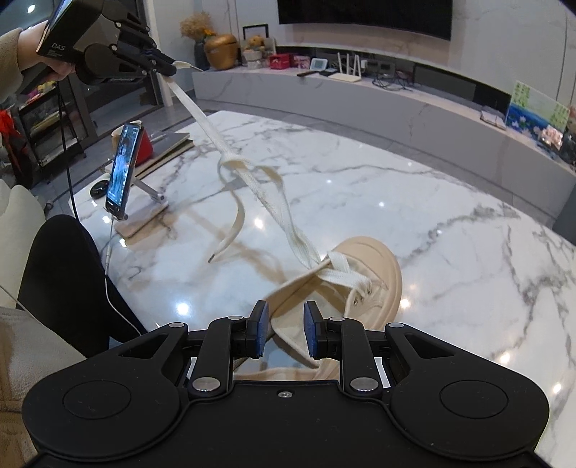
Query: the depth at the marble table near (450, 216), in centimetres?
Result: Roughly 40.6 cm.
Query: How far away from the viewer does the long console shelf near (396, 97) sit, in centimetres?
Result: Maybe 125.8 cm.
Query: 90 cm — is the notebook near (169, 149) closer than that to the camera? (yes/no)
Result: yes
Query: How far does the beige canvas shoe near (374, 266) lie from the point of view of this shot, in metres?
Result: Depth: 0.272 m.
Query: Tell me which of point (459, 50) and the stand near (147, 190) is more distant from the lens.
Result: Point (459, 50) is more distant.
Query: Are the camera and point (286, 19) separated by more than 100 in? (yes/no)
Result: no
